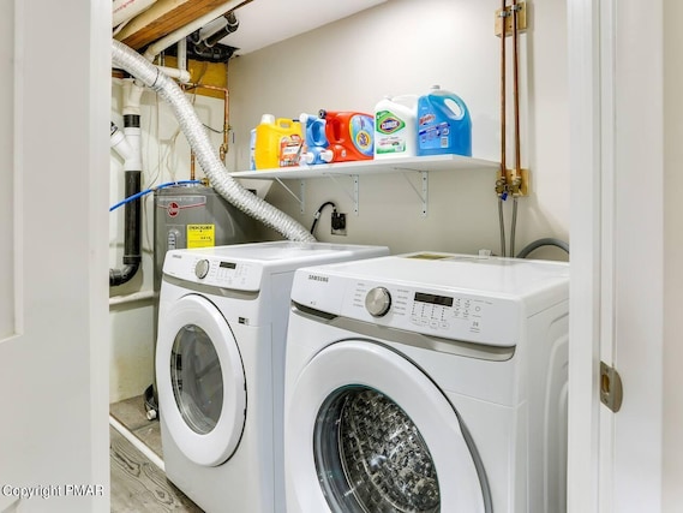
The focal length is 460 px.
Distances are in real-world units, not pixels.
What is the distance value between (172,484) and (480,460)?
1.66m

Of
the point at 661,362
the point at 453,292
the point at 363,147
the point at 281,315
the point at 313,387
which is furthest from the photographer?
the point at 363,147

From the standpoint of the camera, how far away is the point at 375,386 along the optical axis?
1.16 metres

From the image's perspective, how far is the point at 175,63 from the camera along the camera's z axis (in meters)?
2.91

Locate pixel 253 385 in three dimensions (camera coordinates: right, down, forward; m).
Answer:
(-0.30, 0.44, 1.57)

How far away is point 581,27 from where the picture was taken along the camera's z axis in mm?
663

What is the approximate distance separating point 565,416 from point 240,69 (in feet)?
9.43

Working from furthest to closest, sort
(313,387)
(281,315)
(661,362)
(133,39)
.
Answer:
(133,39), (281,315), (313,387), (661,362)

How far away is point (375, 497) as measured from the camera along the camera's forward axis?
4.40 feet

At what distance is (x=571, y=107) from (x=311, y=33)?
2.28 metres

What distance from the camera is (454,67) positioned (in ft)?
6.65

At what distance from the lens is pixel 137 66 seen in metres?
2.43

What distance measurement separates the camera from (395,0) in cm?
224

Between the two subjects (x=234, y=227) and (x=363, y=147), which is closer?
(x=363, y=147)

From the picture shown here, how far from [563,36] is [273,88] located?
175cm

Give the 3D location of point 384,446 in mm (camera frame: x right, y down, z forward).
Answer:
(126, 553, 1330)

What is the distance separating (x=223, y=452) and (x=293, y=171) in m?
1.29

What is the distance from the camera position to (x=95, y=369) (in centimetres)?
64

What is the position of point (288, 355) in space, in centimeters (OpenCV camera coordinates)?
(-16, 31, 142)

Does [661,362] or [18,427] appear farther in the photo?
[661,362]

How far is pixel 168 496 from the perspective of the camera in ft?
6.60

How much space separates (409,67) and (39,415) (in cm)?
210

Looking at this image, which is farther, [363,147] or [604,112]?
[363,147]
